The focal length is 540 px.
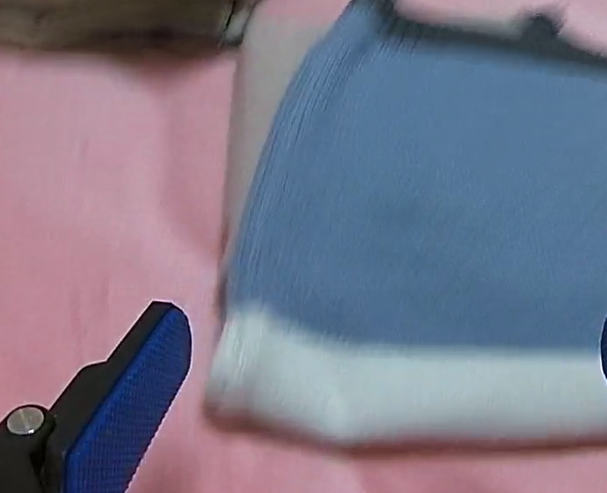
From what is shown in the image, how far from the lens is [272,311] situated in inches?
7.50

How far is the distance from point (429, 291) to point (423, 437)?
0.054 m

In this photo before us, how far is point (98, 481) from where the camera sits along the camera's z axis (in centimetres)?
7.7

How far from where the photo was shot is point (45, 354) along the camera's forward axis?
0.643 feet

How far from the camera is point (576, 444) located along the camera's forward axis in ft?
0.591

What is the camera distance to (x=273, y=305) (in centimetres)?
19.2

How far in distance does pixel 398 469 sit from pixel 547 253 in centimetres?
10.5

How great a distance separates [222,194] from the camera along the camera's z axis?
24.2 centimetres

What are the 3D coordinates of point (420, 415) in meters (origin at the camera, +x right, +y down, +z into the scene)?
(0.040, 0.061, 0.185)

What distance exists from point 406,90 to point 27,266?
7.66 inches

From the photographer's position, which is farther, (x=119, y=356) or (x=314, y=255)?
(x=314, y=255)

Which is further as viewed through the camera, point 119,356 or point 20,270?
point 20,270

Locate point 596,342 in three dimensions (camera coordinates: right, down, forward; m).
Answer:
(0.110, 0.041, 0.186)

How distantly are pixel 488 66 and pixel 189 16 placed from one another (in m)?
0.173

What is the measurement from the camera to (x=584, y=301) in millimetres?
194

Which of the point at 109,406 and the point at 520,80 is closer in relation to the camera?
the point at 109,406

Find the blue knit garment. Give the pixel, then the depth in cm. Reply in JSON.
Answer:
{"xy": [569, 217], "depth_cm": 21.6}

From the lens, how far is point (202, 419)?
18.7 cm
